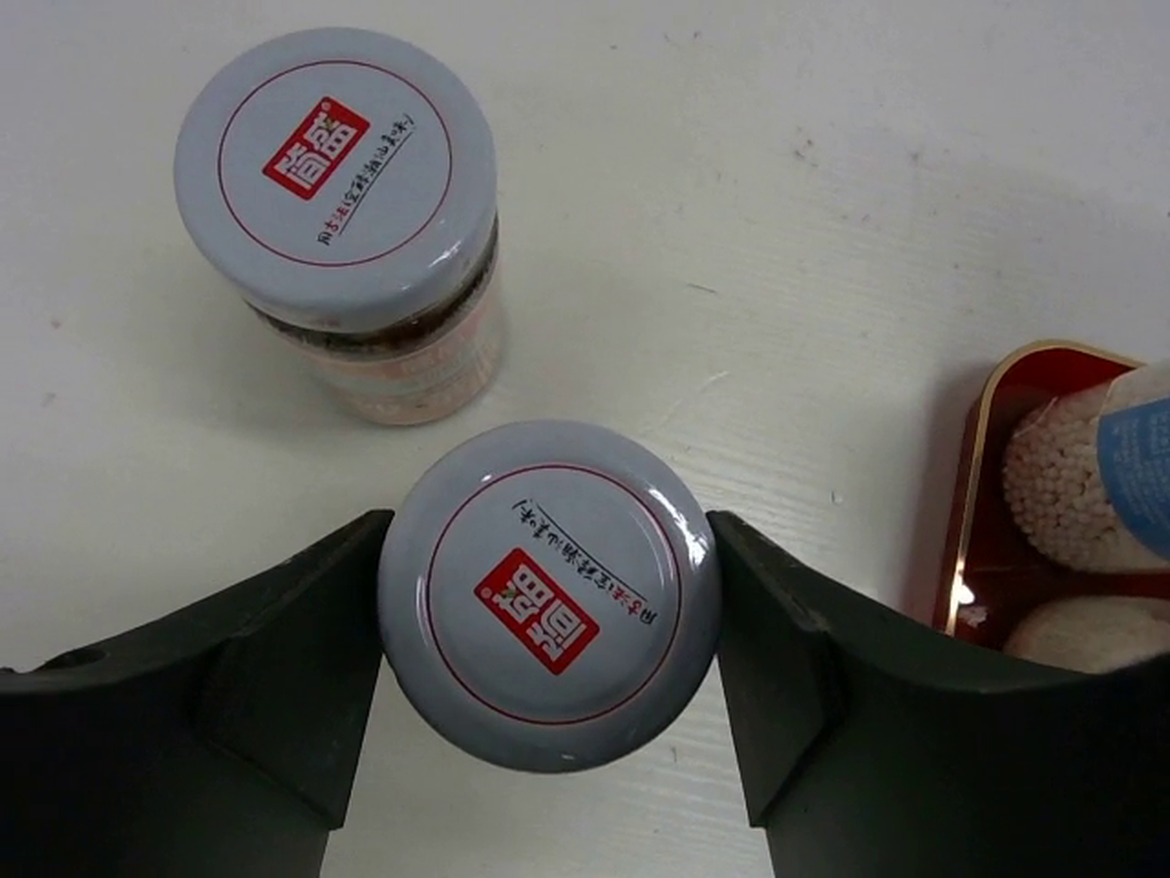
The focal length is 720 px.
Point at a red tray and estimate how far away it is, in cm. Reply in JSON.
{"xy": [997, 577], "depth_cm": 22.4}
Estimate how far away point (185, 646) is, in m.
0.08
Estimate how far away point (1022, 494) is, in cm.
21.9
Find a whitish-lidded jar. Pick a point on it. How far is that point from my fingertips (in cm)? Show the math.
Where the fingertips would meet: pixel (548, 528), depth ≈ 14.9 cm
Whitish-lidded jar: pixel (335, 154), depth ≈ 13.5 cm
Forward = object depth − fingertip depth = 13.5 − 14.9 = -1.4 cm
Right of the fingertips ≈ -4.0 cm
Down from the fingertips ≈ -7.3 cm
Total distance = √(forward² + right² + down²) = √((-1.4)² + (-4.0)² + (-7.3)²) = 8.4 cm
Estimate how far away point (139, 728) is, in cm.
6.4
